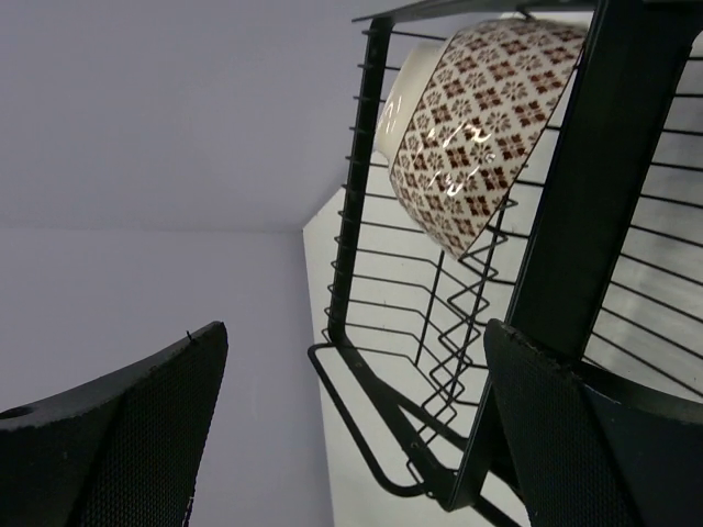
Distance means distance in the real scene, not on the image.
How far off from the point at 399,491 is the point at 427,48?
0.803 ft

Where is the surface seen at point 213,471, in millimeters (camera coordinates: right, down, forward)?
(-263, 361, 769)

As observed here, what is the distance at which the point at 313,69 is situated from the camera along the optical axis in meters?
0.434

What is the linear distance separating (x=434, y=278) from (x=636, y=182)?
9.90 inches

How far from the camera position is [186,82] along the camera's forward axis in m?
0.433

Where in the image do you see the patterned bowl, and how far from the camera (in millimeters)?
(472, 122), 166 millimeters

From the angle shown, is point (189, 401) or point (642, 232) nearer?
point (189, 401)

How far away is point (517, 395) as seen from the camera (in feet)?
0.387

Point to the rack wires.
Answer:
(363, 220)

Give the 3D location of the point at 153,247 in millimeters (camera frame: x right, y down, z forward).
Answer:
(-392, -43, 813)

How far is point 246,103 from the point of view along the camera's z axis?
1.572ft

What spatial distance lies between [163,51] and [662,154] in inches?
15.80

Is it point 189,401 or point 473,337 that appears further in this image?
point 473,337

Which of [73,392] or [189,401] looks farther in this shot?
[189,401]

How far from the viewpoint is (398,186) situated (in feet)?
0.681

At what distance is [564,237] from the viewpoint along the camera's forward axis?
7.79 inches

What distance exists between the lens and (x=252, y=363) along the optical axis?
840mm

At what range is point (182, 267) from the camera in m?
0.828

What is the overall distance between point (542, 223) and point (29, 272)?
0.834m
